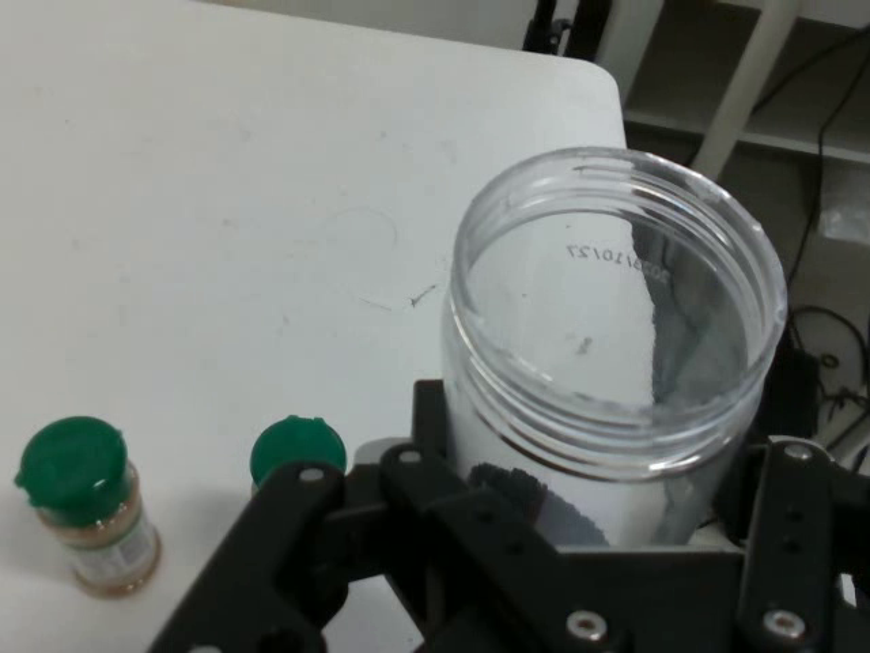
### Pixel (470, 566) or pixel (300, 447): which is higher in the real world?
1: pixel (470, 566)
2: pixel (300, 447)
1

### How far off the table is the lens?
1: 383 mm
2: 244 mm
1

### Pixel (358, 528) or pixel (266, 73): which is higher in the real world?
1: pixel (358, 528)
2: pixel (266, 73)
1

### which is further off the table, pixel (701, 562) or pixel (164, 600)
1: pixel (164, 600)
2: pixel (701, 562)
2

